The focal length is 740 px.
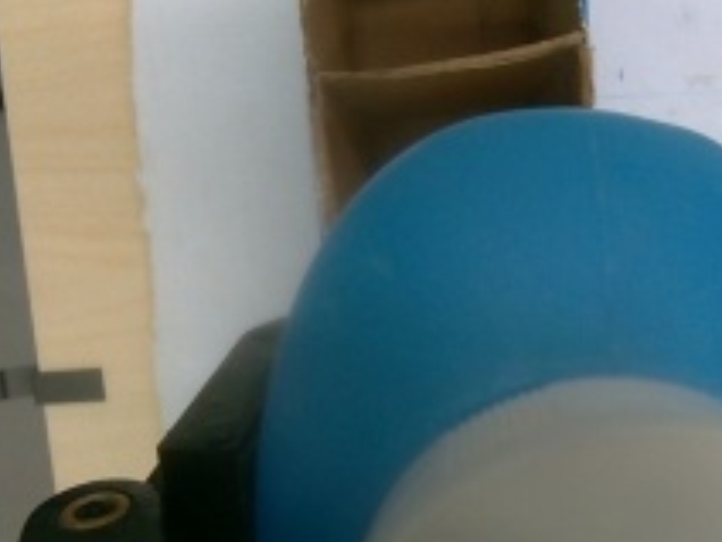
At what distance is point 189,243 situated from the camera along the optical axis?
461 millimetres

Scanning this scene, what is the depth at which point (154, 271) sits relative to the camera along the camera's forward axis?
18.39 inches

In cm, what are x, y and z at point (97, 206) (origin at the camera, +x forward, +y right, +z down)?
(47.7, -15.9, -3.9)

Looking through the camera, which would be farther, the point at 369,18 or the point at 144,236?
the point at 144,236

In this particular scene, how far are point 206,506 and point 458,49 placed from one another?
1.216 ft

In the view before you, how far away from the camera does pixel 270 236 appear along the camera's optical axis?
453mm

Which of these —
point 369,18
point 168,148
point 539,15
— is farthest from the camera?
point 168,148

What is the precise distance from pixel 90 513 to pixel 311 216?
36.9 centimetres

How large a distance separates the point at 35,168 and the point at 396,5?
0.797ft

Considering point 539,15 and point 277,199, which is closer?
point 539,15

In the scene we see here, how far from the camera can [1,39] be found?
1.585 ft

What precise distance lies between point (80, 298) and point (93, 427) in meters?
0.083

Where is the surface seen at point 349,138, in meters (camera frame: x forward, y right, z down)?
(0.327, -0.004, -0.057)

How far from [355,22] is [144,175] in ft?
0.508

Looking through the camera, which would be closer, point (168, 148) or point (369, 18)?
point (369, 18)

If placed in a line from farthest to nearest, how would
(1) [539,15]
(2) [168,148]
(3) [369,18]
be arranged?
(2) [168,148] > (3) [369,18] > (1) [539,15]

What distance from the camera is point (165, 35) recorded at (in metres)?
0.454

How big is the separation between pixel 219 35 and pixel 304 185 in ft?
0.323

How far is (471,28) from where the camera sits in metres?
0.419

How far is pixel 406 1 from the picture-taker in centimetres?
42.3

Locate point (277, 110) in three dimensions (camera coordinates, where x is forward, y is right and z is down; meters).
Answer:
(0.447, -0.047, -0.093)

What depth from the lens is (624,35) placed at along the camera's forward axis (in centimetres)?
41.4

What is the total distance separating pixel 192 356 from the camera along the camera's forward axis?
1.531ft
